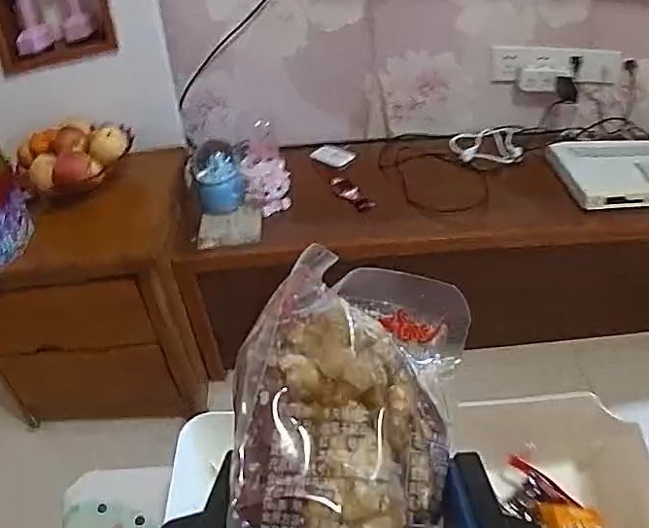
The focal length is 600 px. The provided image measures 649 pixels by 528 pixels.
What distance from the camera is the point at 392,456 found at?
0.321 ft

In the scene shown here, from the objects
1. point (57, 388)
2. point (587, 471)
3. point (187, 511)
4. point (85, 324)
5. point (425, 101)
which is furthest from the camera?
point (425, 101)

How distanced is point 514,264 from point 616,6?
686 millimetres

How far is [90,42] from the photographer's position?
1.161 metres

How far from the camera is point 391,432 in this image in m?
0.100

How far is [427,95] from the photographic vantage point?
4.498 ft

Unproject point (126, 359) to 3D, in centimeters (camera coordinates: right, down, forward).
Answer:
(-39.8, 18.6, 114.8)

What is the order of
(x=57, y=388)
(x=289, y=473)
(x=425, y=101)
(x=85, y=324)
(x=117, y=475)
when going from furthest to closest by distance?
1. (x=425, y=101)
2. (x=57, y=388)
3. (x=85, y=324)
4. (x=117, y=475)
5. (x=289, y=473)

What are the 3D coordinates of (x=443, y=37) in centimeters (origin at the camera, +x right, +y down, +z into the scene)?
(26.5, -51.9, 127.7)

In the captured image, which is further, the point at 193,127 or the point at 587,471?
the point at 193,127

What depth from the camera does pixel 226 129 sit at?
1399mm

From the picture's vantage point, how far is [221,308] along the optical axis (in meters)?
1.267

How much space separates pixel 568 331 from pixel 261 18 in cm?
100.7

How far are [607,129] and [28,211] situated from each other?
4.404 feet

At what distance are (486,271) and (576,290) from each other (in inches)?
9.21

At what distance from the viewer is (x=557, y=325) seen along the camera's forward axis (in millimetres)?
1321

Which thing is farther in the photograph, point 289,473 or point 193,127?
point 193,127

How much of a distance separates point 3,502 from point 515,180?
4.481 feet

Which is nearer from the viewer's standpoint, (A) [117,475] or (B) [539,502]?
(B) [539,502]

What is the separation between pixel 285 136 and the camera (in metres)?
1.433

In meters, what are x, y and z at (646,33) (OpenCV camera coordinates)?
(0.779, -0.585, 1.243)

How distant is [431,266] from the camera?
119.0 cm

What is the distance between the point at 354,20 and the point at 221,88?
0.342 m
